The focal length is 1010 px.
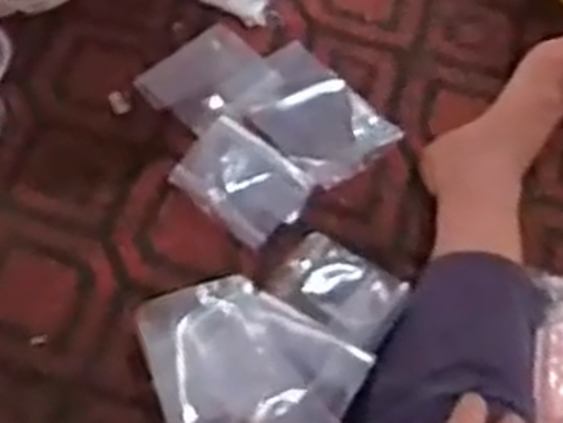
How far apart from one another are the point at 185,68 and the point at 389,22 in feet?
0.731

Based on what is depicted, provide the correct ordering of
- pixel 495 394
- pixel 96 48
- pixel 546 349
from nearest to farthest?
pixel 495 394
pixel 546 349
pixel 96 48

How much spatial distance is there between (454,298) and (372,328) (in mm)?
67

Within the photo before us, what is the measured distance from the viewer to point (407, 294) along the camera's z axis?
846 millimetres

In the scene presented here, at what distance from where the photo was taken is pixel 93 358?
79.2cm

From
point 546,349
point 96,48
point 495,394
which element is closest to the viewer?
point 495,394

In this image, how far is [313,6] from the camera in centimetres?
102.5

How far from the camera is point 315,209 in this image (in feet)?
3.028

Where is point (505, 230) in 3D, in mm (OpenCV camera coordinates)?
(179, 14, 866)

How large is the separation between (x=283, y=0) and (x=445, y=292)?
36.0 centimetres

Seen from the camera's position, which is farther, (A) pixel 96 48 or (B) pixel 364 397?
(A) pixel 96 48

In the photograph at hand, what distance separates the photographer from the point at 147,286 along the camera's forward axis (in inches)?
33.32

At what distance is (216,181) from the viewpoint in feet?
2.910

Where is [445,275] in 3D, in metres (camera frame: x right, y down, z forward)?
(0.128, 0.050, 0.844)

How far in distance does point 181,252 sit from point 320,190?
0.475 ft

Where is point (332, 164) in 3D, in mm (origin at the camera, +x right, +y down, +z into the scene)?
(45, -44, 943)

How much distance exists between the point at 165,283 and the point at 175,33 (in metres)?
0.260

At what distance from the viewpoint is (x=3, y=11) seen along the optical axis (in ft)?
3.108

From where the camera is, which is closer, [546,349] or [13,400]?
[13,400]

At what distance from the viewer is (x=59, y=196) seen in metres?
0.862

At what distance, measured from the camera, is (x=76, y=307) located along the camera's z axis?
81.6cm

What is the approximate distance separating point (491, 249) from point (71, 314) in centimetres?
34.8
